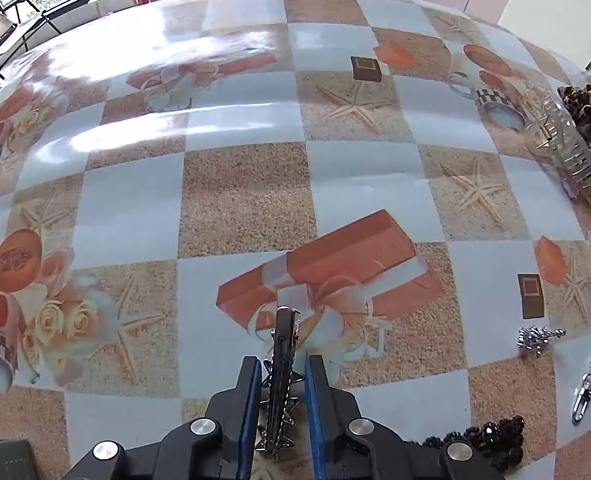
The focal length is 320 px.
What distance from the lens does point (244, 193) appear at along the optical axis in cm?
15.8

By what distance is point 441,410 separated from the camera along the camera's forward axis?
0.120m

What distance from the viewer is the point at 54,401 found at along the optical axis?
112 mm

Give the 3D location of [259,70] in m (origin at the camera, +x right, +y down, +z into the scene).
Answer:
(-0.022, -0.114, 0.193)

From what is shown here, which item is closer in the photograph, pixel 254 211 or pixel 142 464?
pixel 142 464

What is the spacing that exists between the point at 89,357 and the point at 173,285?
0.057 metres

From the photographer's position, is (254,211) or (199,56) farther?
(199,56)

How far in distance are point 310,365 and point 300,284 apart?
0.043m

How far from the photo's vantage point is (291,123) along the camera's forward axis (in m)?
0.177

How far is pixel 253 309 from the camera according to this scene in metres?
0.136

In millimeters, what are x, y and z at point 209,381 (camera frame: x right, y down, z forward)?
(-37, 59, 123)

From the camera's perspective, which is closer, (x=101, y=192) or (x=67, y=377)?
(x=67, y=377)

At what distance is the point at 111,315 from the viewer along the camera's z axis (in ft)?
0.432

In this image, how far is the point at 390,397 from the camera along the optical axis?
122 mm

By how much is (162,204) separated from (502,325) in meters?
0.187

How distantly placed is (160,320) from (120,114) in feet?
0.467

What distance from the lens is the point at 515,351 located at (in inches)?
5.17

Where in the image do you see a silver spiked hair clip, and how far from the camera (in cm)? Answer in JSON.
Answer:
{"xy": [281, 343], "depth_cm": 12.4}
